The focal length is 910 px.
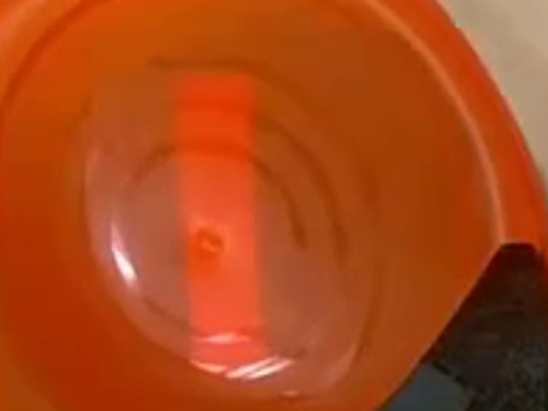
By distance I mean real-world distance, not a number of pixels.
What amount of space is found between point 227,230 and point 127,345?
1.04 inches

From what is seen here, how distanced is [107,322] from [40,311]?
1.1 cm

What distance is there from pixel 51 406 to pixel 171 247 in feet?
0.108

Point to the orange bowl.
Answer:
(51, 157)

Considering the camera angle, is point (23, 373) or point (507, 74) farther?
point (507, 74)

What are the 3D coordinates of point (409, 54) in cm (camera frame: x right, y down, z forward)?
(2.0, -2.3, 13.4)

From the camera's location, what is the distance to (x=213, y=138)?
0.154 m

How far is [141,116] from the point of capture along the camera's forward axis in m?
0.157

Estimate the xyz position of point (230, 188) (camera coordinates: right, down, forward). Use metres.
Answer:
(-0.006, -0.003, 0.155)

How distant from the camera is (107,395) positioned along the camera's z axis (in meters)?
0.164

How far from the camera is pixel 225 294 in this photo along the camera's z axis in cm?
15.8

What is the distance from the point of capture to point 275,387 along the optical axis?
0.511 feet

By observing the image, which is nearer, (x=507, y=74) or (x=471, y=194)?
(x=471, y=194)

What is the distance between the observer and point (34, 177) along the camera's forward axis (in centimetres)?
16.2

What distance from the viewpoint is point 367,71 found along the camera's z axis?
0.139 metres

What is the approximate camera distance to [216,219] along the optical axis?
157mm

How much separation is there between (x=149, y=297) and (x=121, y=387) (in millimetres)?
16
